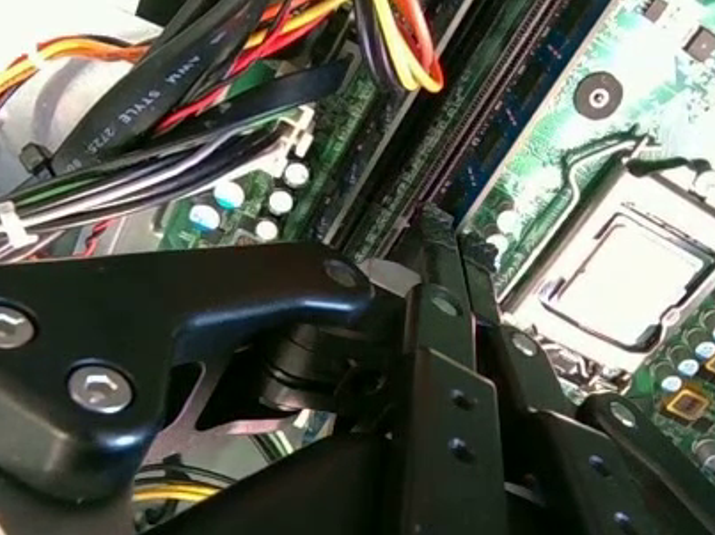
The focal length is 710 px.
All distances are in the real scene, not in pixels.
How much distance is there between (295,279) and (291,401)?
0.77 inches

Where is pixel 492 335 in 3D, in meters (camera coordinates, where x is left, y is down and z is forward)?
(-0.024, 0.012, 0.124)

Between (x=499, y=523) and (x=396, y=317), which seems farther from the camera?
(x=396, y=317)

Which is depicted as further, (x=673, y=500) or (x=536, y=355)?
(x=536, y=355)

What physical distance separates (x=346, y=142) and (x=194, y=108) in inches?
2.13

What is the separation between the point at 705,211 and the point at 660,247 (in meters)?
0.01

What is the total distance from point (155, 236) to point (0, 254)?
74 millimetres

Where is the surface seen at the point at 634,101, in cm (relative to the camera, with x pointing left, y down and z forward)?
(-6.8, -4.1, 17.2)

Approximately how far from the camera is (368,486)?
8.0cm

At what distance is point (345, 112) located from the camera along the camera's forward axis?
0.557ft

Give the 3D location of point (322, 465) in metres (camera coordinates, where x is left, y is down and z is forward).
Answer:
(0.004, 0.023, 0.081)

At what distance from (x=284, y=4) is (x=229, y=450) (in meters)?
0.17

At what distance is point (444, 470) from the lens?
0.08 meters

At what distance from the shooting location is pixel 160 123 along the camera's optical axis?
0.409 feet

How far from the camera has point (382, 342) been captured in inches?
4.46

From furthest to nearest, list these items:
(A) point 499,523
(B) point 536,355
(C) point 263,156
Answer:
(C) point 263,156, (B) point 536,355, (A) point 499,523

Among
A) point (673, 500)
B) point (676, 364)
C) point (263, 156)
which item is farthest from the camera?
point (676, 364)

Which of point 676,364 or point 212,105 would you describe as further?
point 676,364

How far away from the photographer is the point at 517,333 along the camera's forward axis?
12.7 centimetres

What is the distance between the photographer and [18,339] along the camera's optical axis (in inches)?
2.86

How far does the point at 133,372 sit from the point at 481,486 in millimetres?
40

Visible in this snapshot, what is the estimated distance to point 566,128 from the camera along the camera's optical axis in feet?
0.58

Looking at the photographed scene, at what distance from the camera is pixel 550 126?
17.6 cm
